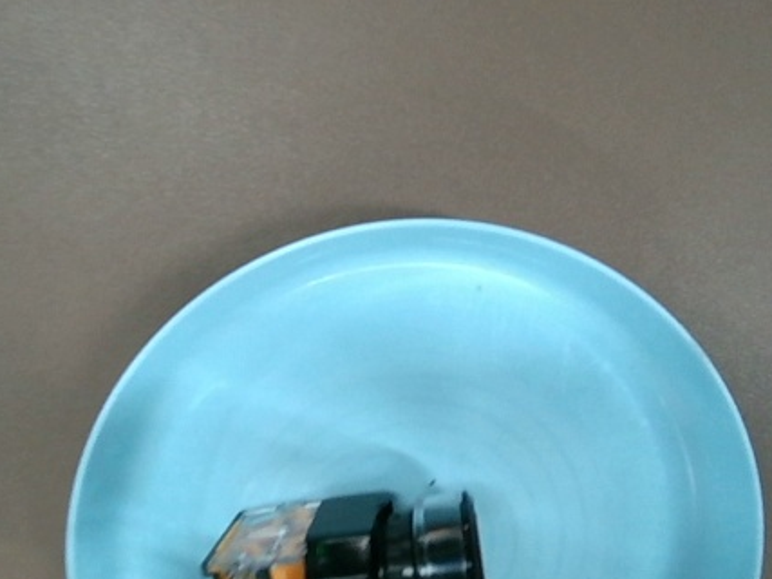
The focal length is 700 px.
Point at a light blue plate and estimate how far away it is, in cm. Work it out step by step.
Location: (395, 355)
Endpoints: (71, 513), (760, 513)
Apparent size = 760 - 71 = 689 px
Physical size: about 18.4 cm
Depth = focal length * physical size / apparent size = 700 * 18.4 / 689 = 18.7 cm
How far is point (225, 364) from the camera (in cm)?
18.8
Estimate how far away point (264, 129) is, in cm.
18.3
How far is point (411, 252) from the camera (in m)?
0.182
